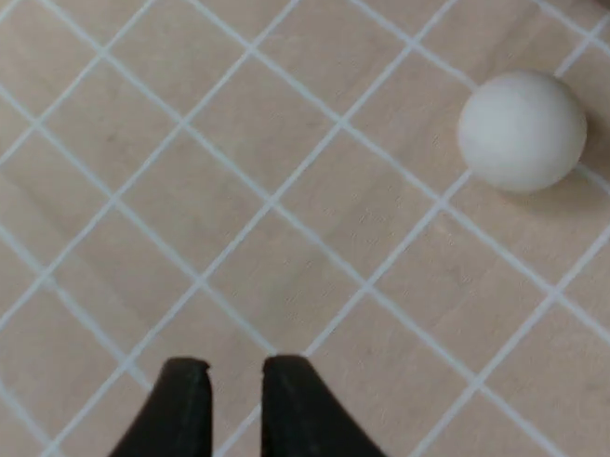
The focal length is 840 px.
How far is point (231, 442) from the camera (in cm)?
29.5
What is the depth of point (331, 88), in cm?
32.3
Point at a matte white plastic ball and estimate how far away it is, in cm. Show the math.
Location: (523, 122)
Endpoints: (472, 169), (572, 94)
Size in pixels = sqrt((572 - 472)**2 + (169 - 94)**2) = 125 px
Real size ~ 3.8 cm
Depth = focal length * real size / size in pixels = 840 * 3.8 / 125 = 25.5 cm
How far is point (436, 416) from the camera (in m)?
0.284
